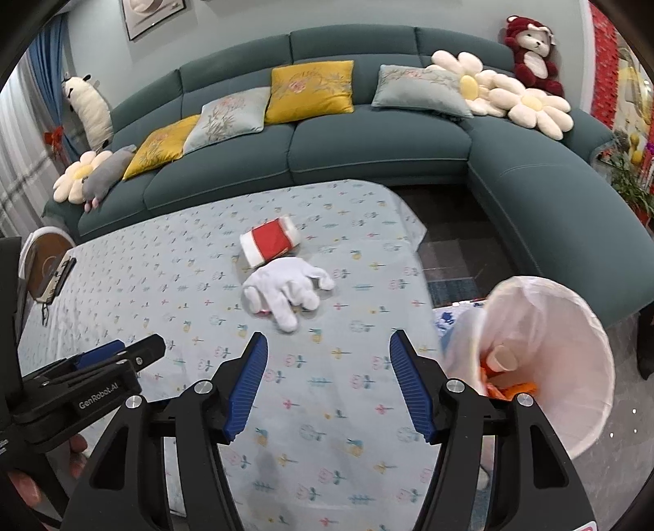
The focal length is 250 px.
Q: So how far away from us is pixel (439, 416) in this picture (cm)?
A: 6.6 cm
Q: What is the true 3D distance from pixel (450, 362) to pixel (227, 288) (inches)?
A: 12.5 in
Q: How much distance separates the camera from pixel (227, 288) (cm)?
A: 35.6 cm
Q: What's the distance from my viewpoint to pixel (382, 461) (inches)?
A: 7.5 in
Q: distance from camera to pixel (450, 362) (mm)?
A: 252 mm
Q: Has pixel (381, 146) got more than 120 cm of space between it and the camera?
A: no
